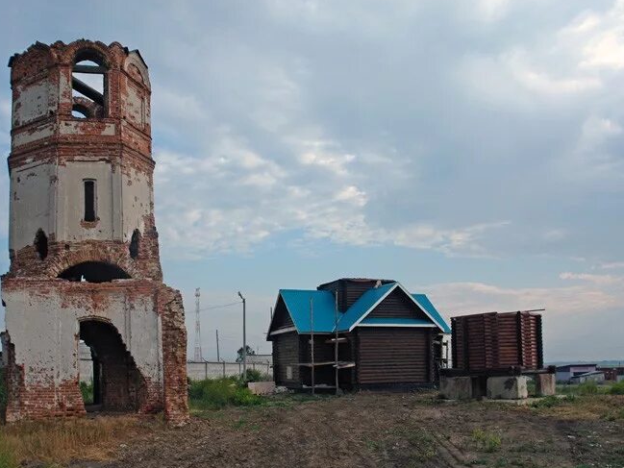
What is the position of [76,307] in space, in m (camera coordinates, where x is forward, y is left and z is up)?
(17.40, 5.78, -1.79)

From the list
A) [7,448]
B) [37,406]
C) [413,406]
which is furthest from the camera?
[413,406]

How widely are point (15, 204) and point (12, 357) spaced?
14.7 feet

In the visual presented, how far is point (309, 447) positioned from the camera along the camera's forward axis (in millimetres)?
14857

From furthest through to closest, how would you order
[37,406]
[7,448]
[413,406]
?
1. [413,406]
2. [37,406]
3. [7,448]

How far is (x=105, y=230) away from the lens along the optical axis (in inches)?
732

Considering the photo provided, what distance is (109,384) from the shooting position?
20.0 meters

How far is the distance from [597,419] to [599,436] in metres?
2.61

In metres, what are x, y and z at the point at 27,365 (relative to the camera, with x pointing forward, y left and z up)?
(16.78, 6.76, -3.13)

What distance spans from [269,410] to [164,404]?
6.15m

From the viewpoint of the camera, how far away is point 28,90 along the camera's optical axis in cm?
1954

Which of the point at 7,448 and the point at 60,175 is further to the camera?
the point at 60,175

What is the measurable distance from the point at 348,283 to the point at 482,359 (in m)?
10.2

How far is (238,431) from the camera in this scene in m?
17.5

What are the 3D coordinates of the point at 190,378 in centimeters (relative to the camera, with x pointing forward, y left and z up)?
(4134, 704, -838)

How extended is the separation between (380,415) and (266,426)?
12.0 ft

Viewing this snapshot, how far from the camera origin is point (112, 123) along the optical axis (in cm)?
1909

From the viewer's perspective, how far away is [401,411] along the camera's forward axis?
69.9 feet

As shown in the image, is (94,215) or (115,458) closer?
(115,458)

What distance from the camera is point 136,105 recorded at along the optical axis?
20199mm

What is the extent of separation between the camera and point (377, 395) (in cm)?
2838

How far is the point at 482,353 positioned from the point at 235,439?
10659mm

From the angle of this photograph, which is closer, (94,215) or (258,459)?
(258,459)
